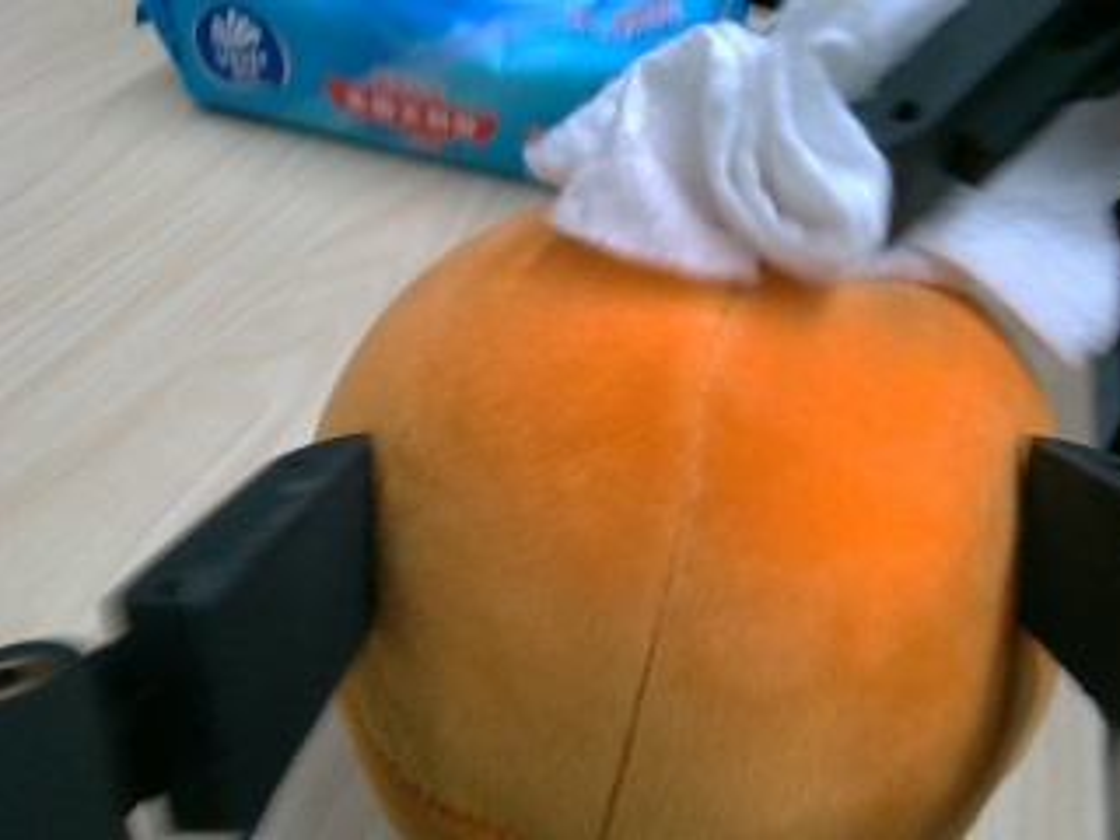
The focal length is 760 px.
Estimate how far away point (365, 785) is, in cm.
15.1
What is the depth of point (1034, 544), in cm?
8.4
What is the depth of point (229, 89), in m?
0.269
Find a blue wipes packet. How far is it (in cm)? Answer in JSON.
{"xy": [428, 78], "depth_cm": 24.9}
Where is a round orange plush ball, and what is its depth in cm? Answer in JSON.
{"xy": [701, 649], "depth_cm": 7.3}
